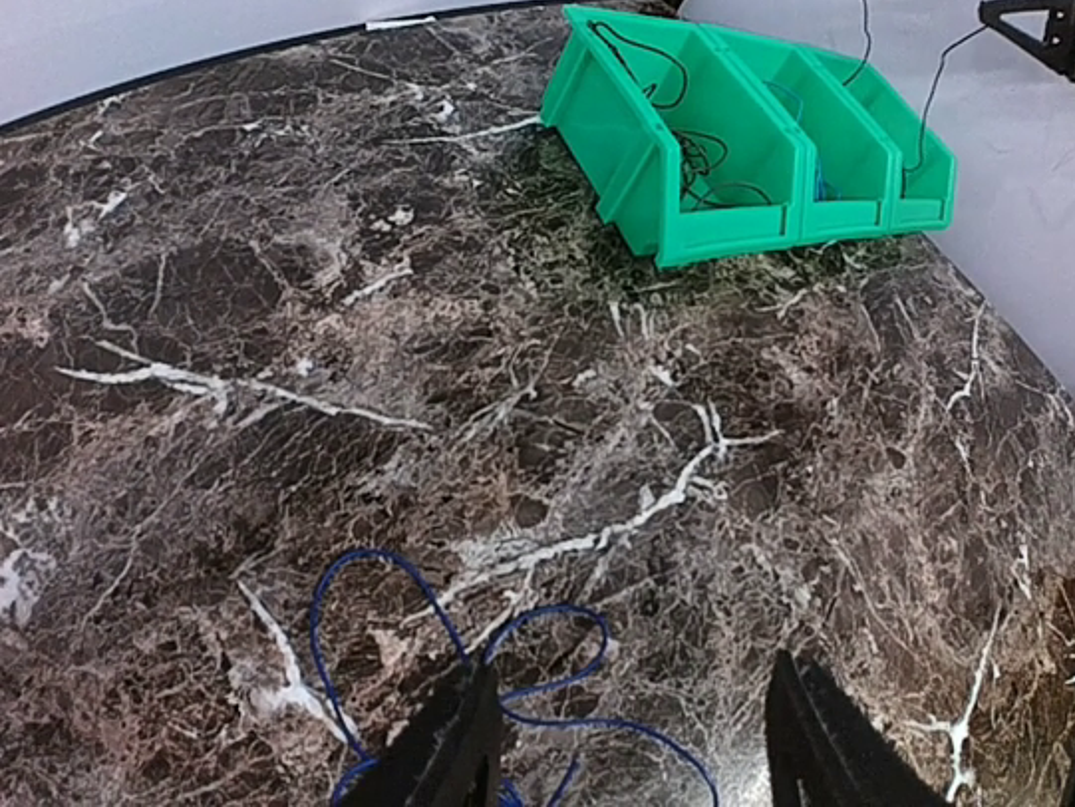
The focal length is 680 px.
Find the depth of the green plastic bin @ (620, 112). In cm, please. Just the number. 39
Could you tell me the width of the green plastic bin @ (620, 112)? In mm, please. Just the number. 181
